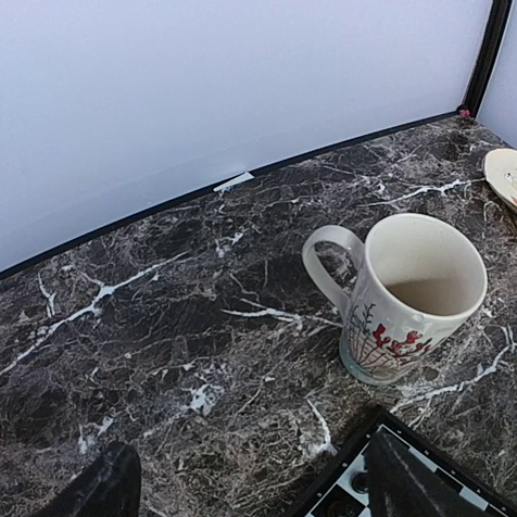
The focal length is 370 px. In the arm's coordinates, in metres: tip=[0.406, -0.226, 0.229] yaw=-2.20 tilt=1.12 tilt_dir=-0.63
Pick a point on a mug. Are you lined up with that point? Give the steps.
Mug: at (421, 282)
Where the gripper would land if it went straight down: (251, 504)
Error right in the picture ≈ 0.141 m
Error up in the picture ≈ 0.151 m
Picture right, in the arm's axes = (cos(yaw), sin(yaw)) = (cos(-2.20), sin(-2.20)) = (-0.589, -0.808)
Picture up, in the arm's axes = (-sin(yaw), cos(yaw)) = (0.808, -0.589)
Move = error right × picture right + error up × picture up = 0.141 × (-0.589, -0.808) + 0.151 × (0.808, -0.589) = (0.039, -0.203) m
Goal = tip + move = (0.406, -0.226) + (0.039, -0.203) = (0.445, -0.429) m
Distance to move = √(0.039² + (-0.203)²) = 0.207 m
Lined up (within 0.02 m)? 0.207 ≥ 0.02, so no
